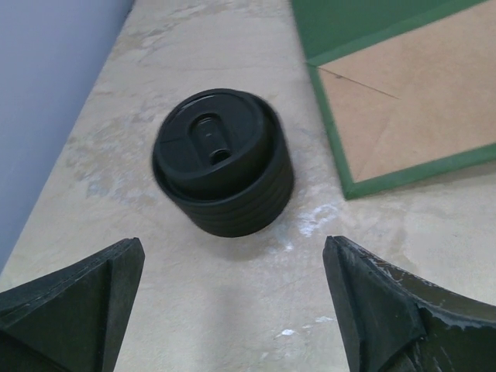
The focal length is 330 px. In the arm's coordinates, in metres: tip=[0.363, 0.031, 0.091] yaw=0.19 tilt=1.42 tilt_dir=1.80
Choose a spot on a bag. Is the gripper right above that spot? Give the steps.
Bag: pixel (443, 102)
Going straight down, the gripper lands at: (267, 293)
Gap right in the picture ≈ 0.125 m
Gap up in the picture ≈ 0.101 m
Picture right, in the arm's axes = (cos(yaw), sin(yaw)) = (cos(0.19), sin(0.19)) = (0.982, 0.189)
Picture up, in the arm's axes = (-sin(yaw), cos(yaw)) = (-0.189, 0.982)
Move = gap right × picture right + gap up × picture up = 0.125 × (0.982, 0.189) + 0.101 × (-0.189, 0.982) = (0.104, 0.123) m
New position = tip + move = (0.363, 0.031) + (0.104, 0.123) = (0.467, 0.154) m
Distance to move = √(0.104² + 0.123²) = 0.161 m
Lined up (within 0.02 m)? 0.161 ≥ 0.02, so no
